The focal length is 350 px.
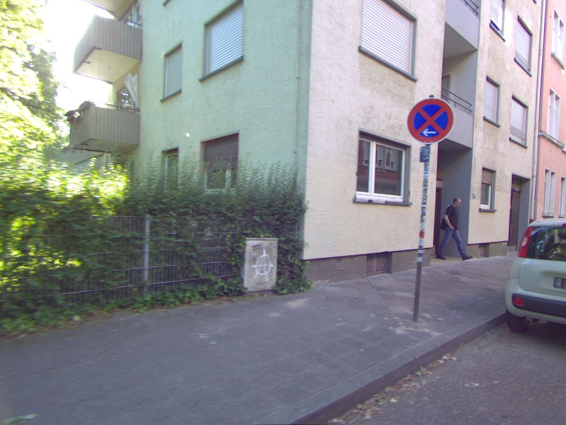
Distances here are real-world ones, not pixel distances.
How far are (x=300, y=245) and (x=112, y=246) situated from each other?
9.44ft

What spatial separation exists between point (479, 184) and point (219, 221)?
410 inches

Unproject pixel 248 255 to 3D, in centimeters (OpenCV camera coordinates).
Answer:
(-51, 61, 513)

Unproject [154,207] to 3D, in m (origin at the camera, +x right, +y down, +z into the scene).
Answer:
(-1.61, -0.06, 4.40)

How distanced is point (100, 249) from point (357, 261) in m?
4.68

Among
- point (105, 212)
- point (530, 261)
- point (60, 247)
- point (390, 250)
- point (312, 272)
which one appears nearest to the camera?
point (60, 247)

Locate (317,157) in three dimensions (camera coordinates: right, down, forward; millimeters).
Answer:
(597, -902, 5974)

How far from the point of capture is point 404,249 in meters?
8.20

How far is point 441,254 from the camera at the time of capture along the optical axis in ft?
34.6

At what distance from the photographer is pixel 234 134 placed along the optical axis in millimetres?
7563

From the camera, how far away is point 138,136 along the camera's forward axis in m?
11.9

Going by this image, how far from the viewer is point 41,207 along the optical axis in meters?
3.64

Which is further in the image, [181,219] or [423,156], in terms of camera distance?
[423,156]

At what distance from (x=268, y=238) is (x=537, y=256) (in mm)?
3551

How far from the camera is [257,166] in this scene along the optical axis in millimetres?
6603

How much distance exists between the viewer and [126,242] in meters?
4.21

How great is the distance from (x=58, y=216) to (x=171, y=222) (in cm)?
128

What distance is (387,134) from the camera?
7387mm

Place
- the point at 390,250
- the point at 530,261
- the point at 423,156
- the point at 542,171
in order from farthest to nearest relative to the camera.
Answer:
1. the point at 542,171
2. the point at 423,156
3. the point at 390,250
4. the point at 530,261

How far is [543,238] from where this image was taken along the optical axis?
4.24 meters

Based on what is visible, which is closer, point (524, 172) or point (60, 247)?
point (60, 247)

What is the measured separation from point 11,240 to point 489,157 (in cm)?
1252
